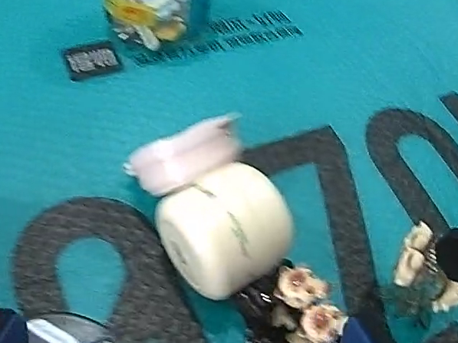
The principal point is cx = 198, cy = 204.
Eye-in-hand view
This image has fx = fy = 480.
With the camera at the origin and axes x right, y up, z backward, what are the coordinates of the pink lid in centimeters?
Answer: (-0.1, 1.3, -21.1)
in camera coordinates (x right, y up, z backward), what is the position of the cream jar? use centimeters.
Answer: (1.6, -1.8, -19.1)
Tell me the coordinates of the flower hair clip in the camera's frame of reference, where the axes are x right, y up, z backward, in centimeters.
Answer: (4.4, -5.7, -18.9)
